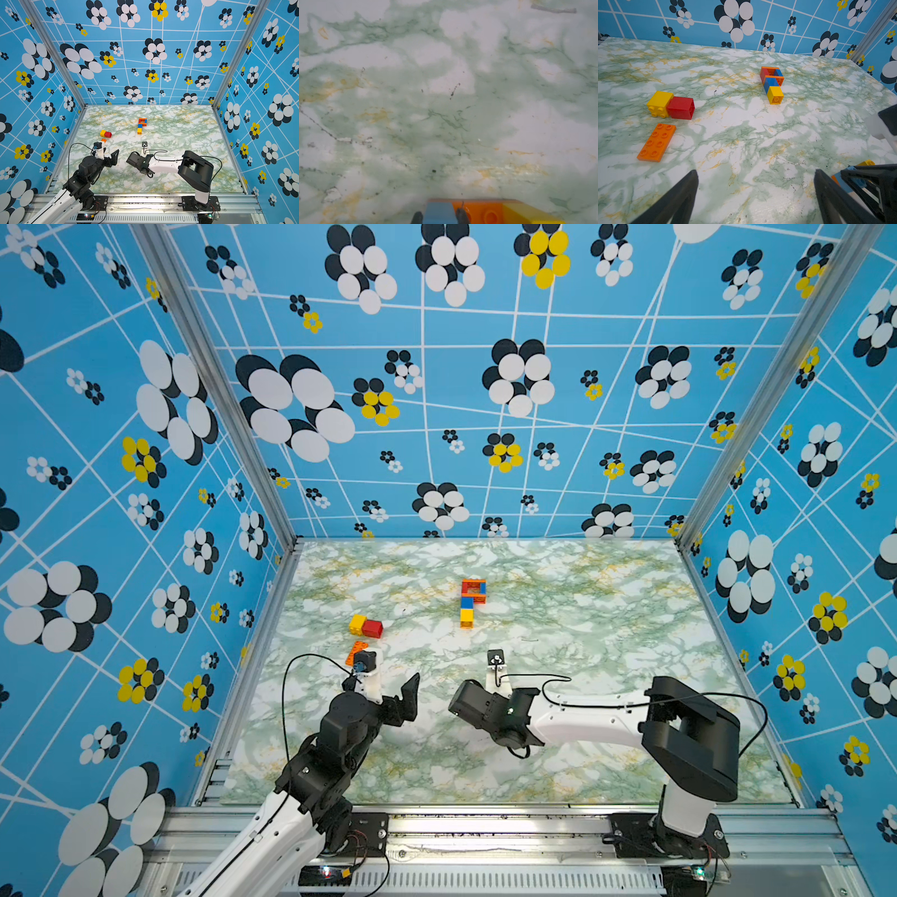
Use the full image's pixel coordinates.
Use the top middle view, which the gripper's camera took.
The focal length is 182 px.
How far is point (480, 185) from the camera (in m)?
0.130
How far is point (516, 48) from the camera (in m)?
0.156
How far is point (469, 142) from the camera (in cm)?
13.7
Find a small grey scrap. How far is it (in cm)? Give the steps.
Pixel: (553, 10)
Edges: (530, 6), (576, 11)
Size in pixels = sqrt((576 - 530)^2 + (11 - 6)^2) = 46 px
Physical size ≈ 4.3 cm
Depth = focal length * physical size / size in pixels = 182 * 4.3 / 46 = 17.0 cm
